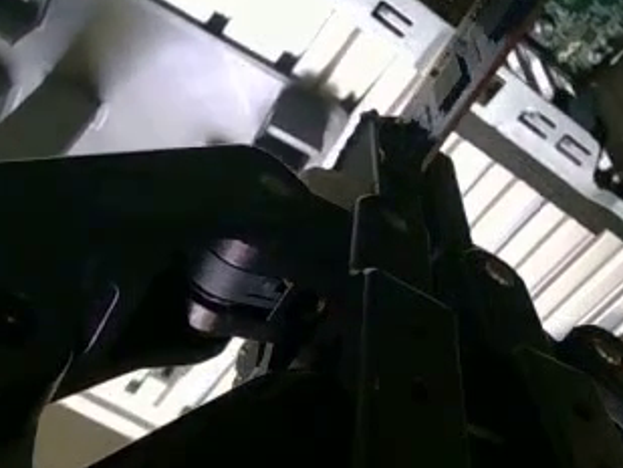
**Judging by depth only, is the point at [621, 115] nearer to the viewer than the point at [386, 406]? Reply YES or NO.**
NO

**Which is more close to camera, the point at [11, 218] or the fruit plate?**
fruit plate not visible

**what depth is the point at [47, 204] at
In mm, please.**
88 mm

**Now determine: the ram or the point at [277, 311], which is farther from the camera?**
the ram

